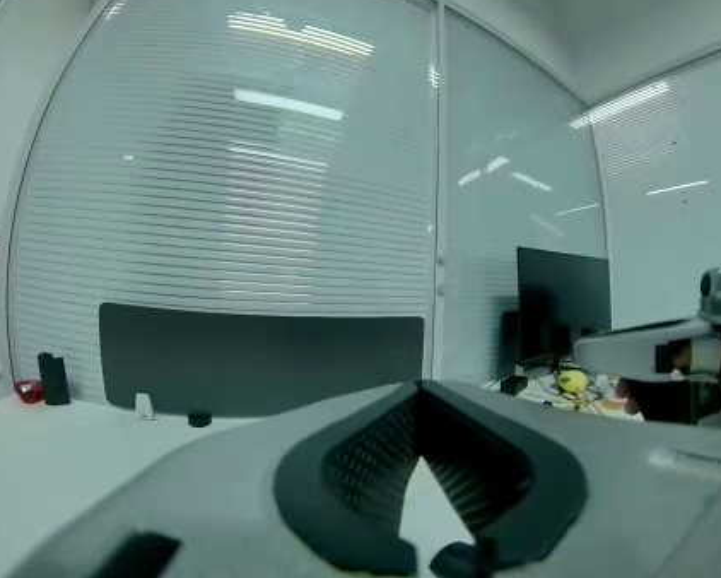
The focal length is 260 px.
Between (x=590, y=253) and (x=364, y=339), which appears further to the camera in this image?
(x=590, y=253)

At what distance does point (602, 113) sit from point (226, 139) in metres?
1.971

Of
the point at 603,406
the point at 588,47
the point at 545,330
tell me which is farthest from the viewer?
the point at 588,47

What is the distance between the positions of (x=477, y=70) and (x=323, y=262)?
100.1cm

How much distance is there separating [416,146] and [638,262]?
137.4 centimetres

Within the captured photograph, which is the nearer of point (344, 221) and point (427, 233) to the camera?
point (344, 221)

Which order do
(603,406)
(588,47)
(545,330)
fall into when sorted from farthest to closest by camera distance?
(588,47)
(545,330)
(603,406)

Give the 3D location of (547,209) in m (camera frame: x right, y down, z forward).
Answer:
(0.798, -0.331, 0.886)

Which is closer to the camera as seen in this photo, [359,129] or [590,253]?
[359,129]

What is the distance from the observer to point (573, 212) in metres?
0.952

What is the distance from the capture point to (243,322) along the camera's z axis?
55.8cm

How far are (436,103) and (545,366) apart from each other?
1049mm

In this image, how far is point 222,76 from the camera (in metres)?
0.526

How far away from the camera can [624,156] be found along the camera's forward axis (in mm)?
871

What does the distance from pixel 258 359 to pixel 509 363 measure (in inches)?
29.77

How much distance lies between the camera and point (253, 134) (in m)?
0.568

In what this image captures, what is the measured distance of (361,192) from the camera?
656 mm

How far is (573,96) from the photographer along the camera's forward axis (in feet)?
3.217

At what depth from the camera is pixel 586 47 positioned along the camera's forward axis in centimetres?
83.9

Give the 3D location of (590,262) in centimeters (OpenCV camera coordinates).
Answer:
(86.7, -7.9, 74.0)

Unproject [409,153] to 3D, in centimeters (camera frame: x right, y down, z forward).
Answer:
(13.7, -40.7, 69.2)

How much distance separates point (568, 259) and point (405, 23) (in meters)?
1.083

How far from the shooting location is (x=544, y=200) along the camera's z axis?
2.888 ft
